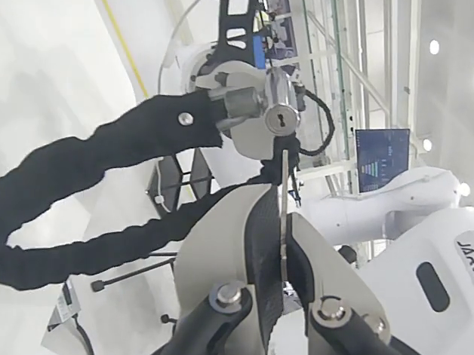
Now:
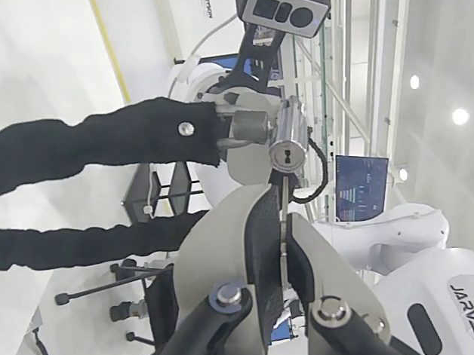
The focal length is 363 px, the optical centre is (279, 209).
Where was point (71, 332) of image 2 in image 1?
[109, 317]
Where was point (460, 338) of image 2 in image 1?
[467, 291]
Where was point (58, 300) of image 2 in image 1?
[94, 287]
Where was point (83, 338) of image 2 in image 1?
[120, 321]
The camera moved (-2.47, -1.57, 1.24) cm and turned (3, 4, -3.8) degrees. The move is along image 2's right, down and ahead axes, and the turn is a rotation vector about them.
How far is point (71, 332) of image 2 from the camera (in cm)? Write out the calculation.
Match in image 1: (109, 317)
Lens distortion: too large to triangulate
Depth ≈ 162.2 cm
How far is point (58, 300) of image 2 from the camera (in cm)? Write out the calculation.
Match in image 1: (94, 287)
Lens distortion: too large to triangulate
Depth ≈ 155.0 cm
